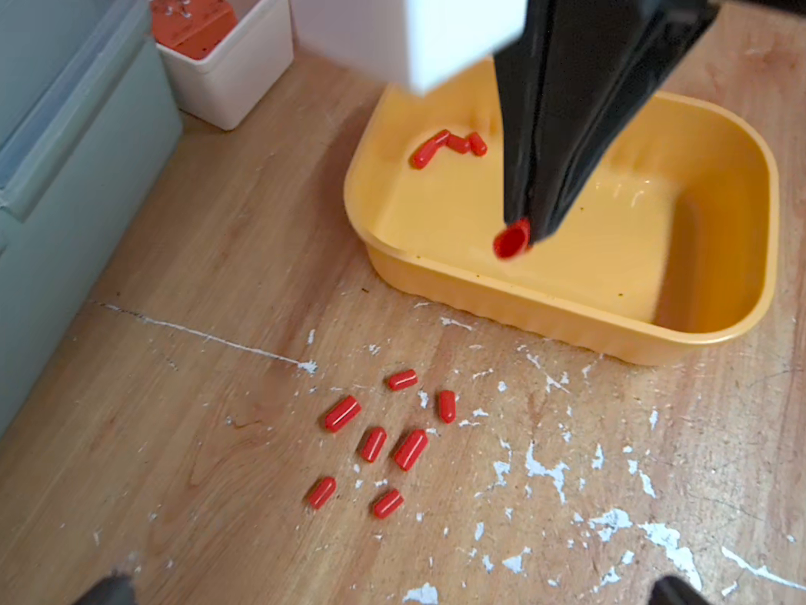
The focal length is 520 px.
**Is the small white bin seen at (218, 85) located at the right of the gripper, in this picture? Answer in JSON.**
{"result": false}

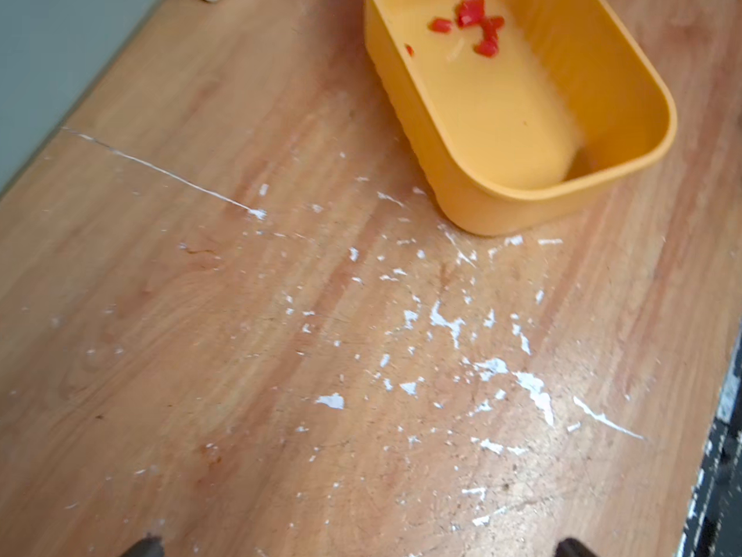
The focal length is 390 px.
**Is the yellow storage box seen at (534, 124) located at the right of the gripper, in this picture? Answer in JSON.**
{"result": true}

